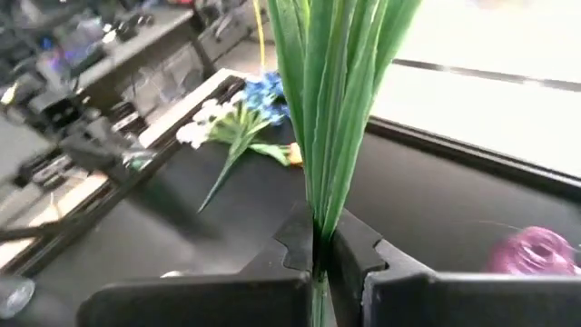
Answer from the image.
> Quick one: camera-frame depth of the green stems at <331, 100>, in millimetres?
81 mm.
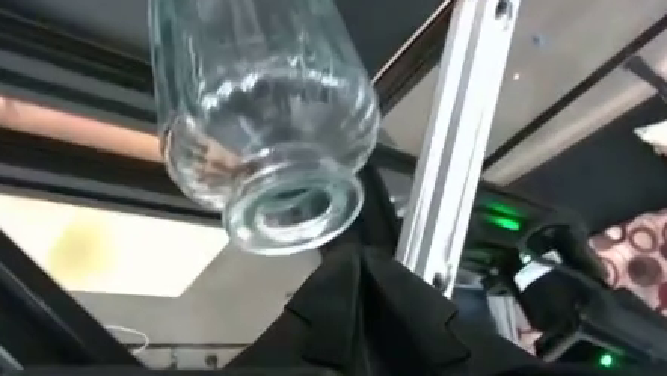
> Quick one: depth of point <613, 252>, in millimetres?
1324 mm.
